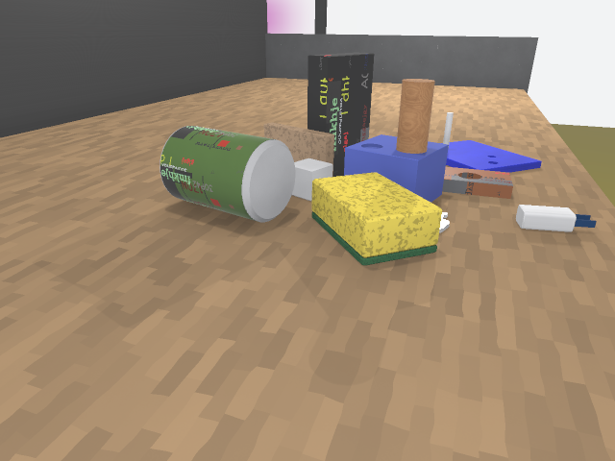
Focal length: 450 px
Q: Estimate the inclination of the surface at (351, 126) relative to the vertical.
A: 0°.
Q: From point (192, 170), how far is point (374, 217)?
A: 172 mm.
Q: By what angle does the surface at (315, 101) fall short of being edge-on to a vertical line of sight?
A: 0°.
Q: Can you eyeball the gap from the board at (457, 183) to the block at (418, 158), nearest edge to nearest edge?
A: 8 mm.
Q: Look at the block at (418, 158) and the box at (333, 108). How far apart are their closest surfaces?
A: 39 mm.
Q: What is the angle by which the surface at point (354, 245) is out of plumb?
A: 2°.
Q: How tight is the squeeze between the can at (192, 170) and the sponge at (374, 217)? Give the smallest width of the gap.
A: 23 mm.
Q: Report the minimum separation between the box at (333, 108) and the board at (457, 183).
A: 92 mm.
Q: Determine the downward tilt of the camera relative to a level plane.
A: 24°.
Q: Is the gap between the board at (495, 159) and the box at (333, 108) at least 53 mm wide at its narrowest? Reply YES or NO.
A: YES.
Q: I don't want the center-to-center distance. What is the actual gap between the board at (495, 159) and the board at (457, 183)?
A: 19 mm.
